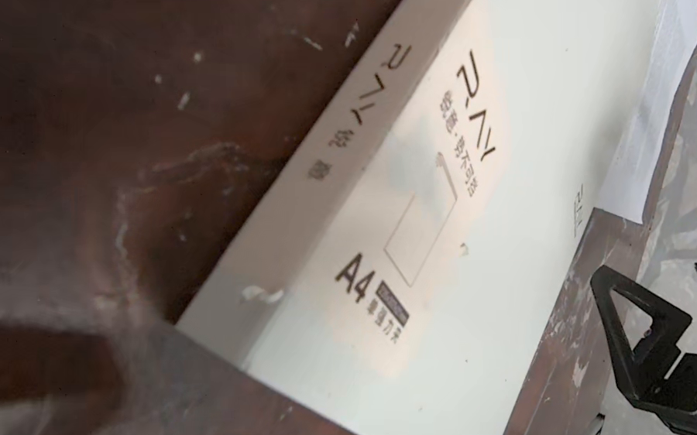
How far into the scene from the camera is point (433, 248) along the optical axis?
13.9cm

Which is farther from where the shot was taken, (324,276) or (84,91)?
(324,276)

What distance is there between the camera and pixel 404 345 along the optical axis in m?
0.141

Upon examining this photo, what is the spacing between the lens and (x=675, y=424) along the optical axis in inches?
11.21

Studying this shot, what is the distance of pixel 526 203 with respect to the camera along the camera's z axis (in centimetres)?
19.7

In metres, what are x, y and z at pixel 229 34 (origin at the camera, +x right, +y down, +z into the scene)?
(-0.020, -0.030, 0.098)

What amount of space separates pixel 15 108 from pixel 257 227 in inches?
1.68

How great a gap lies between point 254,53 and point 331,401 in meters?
0.070

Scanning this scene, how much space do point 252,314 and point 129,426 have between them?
0.029 meters

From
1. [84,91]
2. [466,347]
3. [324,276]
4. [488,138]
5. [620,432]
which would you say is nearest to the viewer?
[84,91]

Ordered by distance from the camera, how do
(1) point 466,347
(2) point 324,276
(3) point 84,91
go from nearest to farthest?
(3) point 84,91 → (2) point 324,276 → (1) point 466,347

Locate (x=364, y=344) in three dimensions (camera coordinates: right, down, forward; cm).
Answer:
(0.5, 2.7, 12.4)

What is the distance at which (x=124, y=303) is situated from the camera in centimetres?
9.8

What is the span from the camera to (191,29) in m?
0.093

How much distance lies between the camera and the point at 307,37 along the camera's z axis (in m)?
0.111

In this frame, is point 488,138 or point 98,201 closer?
point 98,201

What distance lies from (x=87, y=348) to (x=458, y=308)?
0.107 m

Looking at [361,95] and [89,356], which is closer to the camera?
[89,356]

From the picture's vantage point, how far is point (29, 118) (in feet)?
0.262

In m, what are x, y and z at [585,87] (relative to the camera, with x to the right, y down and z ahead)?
(0.108, -0.055, 0.221)

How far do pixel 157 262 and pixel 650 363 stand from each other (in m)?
0.321

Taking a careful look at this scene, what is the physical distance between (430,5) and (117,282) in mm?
86

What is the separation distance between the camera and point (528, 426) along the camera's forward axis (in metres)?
0.348
